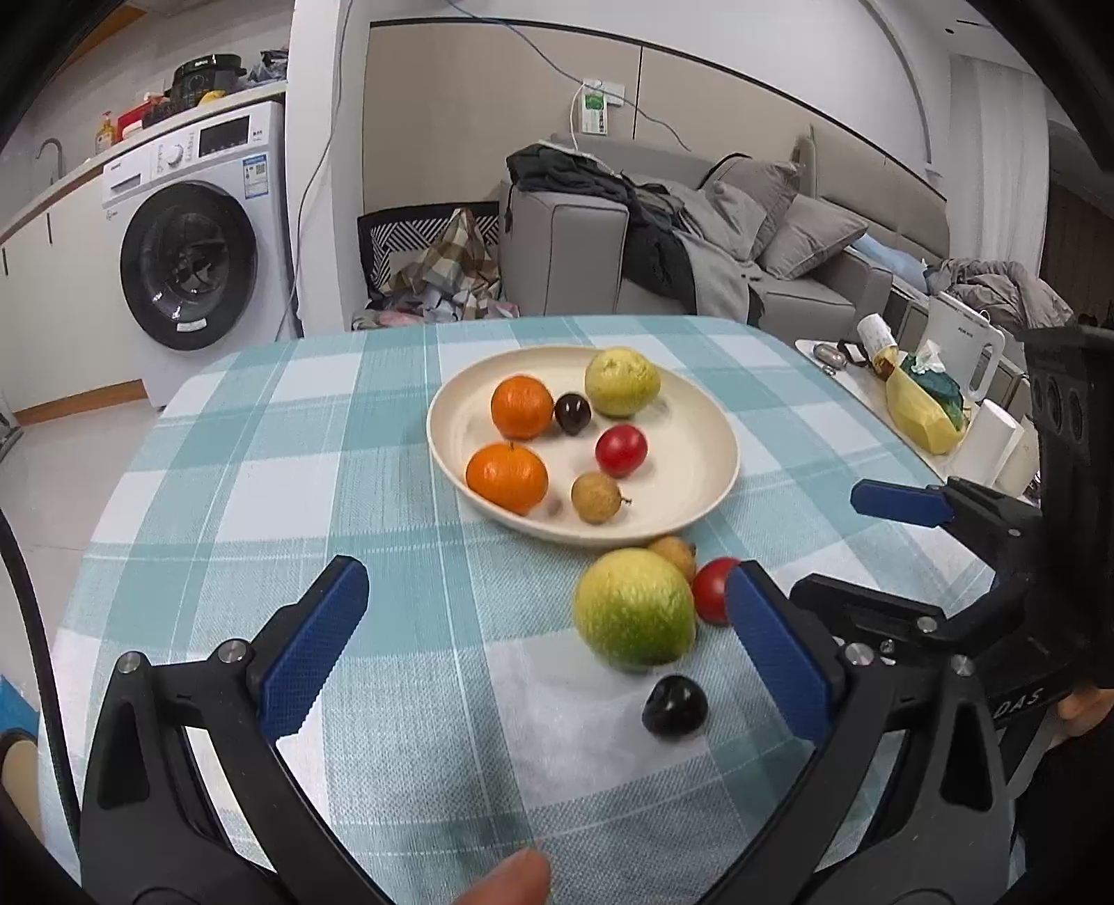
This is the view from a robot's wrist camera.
The way the dark fruit near (673,706) must go, vertically in the frame, to land at the dark plum is up.
versus the dark fruit near (673,706), the red fruit near (621,449) in camera depth: farther
In terms of distance from the viewer, the red fruit near (621,449) is, compared with the large green-yellow citrus near (633,610), farther.
Against the dark fruit near (673,706), in depth from the camera, the yellow-green citrus near (621,381) is farther.
